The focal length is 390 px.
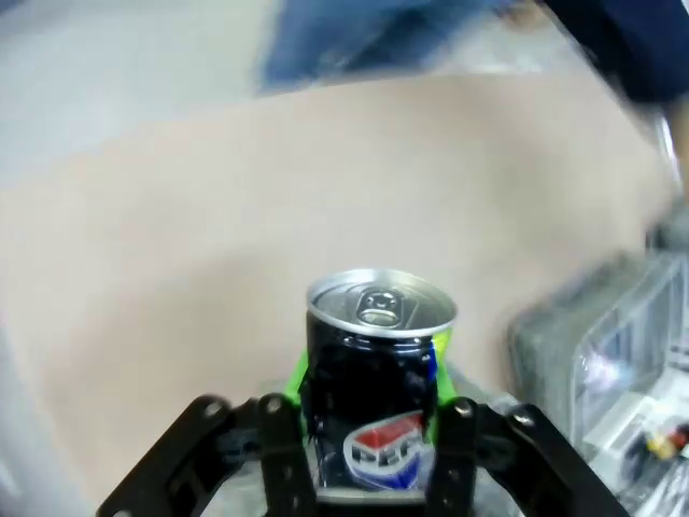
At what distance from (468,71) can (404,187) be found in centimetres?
17.2

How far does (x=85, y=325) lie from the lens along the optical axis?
0.943 feet

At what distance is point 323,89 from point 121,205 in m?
0.214

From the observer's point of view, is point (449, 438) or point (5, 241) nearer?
point (449, 438)

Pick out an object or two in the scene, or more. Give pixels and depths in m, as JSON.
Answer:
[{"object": "black can", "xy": [377, 322], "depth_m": 0.131}]

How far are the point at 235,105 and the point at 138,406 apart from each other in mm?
286

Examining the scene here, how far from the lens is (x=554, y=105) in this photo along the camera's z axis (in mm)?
449

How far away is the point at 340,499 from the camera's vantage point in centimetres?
8.3

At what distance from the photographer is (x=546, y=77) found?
1.455 feet

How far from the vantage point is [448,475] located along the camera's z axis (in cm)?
8.5

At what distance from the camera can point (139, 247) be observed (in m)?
0.303

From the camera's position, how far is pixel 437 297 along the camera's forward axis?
0.151 m

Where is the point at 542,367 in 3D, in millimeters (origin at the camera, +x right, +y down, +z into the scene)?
(207, 108, 364)

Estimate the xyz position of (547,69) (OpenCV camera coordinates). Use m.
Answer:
(0.282, -0.271, 0.445)

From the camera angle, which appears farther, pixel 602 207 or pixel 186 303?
pixel 602 207

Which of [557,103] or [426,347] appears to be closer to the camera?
[426,347]

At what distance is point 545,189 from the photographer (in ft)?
1.452

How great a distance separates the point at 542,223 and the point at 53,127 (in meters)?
1.233
